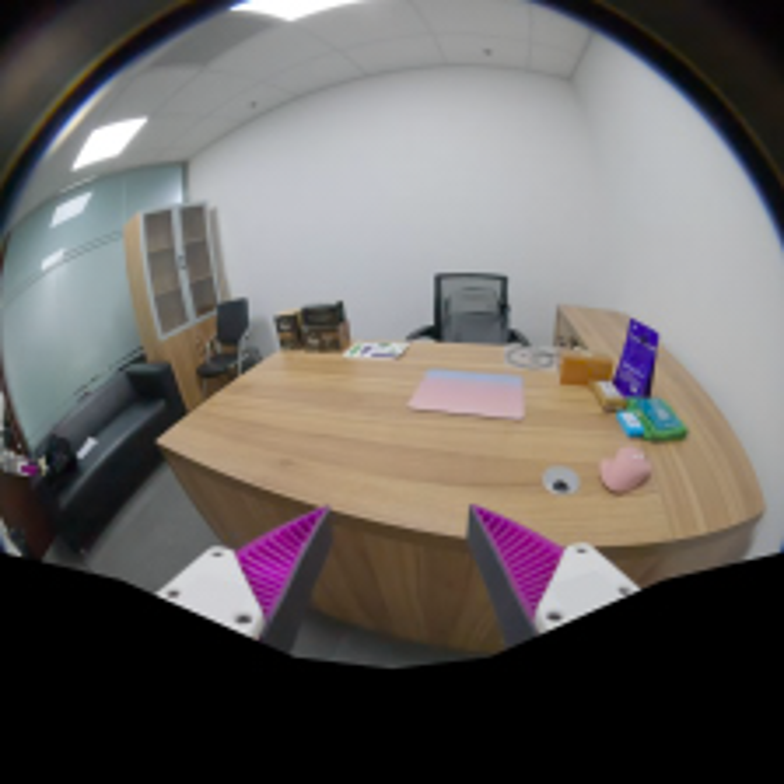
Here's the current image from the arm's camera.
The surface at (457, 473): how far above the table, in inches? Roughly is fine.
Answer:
0
